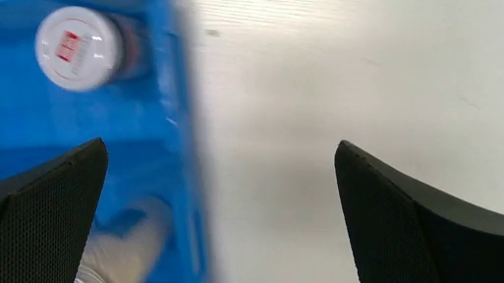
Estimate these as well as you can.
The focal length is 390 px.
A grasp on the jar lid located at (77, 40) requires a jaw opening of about 6 centimetres.
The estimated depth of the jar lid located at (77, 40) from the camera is 28 centimetres.
